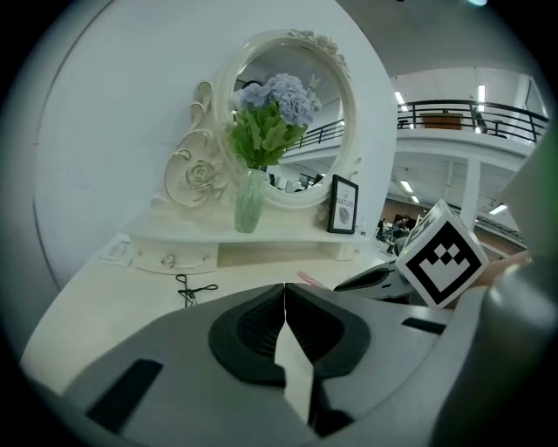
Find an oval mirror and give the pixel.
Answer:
[321, 155]

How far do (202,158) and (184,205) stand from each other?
0.399ft

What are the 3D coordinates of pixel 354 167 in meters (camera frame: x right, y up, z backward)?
(0.309, 0.230, -0.486)

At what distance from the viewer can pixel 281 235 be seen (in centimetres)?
31.4

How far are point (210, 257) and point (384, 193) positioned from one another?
111.1 cm

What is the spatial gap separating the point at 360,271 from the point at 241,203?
0.425m

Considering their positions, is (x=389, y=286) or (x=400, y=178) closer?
(x=389, y=286)

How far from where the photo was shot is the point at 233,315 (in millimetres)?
58

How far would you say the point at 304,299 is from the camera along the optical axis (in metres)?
0.080

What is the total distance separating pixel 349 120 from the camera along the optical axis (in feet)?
1.430

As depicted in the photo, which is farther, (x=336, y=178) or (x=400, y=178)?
(x=400, y=178)

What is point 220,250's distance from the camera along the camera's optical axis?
0.338 meters

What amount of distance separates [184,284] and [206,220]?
149mm

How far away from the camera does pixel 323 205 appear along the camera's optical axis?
0.475m

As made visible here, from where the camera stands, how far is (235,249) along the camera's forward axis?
36.8cm

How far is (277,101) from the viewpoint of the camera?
15.0cm

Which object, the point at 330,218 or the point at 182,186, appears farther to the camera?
the point at 330,218

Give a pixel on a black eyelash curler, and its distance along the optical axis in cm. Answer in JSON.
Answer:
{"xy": [190, 292], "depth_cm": 17.6}

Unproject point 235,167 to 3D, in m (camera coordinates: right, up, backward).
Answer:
(-0.111, 0.136, -0.302)
